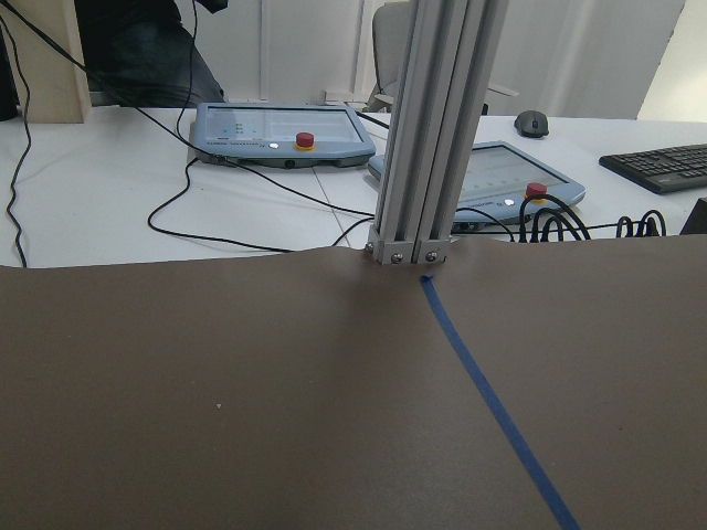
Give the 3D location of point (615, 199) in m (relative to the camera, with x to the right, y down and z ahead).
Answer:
(0.447, -0.116, 0.873)

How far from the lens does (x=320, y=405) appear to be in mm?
316

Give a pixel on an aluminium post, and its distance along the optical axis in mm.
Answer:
(425, 134), 381 mm

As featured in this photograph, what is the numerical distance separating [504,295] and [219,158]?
1.762 feet

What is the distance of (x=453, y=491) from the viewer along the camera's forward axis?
0.915 feet

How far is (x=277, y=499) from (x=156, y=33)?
1.115 metres

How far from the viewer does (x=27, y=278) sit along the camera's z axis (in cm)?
38.2

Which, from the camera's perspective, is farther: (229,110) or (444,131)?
(229,110)

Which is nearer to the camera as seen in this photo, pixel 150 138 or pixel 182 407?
pixel 182 407

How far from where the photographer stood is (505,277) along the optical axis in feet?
1.492

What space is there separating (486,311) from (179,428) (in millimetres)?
245

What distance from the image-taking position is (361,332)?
1.231 feet

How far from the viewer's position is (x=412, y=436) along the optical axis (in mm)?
305

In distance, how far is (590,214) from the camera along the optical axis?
81.2cm

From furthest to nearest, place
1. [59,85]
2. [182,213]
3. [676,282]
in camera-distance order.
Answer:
[59,85]
[182,213]
[676,282]

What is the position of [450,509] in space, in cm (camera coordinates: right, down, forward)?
(5.1, 12.8, 27.0)

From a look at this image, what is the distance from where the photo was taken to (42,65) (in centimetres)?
81.7

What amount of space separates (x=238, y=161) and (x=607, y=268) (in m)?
0.557
